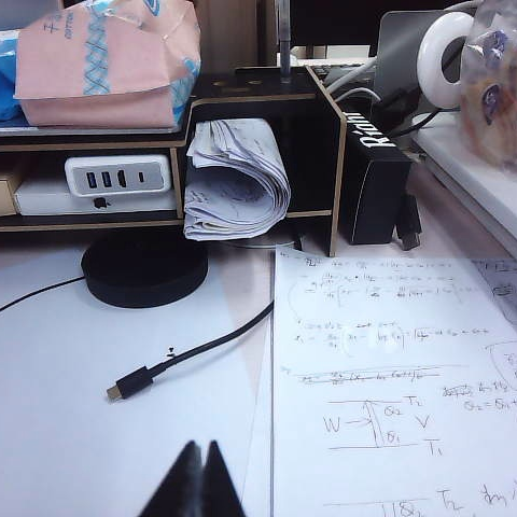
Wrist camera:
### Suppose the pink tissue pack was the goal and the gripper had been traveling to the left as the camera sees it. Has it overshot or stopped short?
stopped short

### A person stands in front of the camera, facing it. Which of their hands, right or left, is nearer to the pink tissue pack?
right

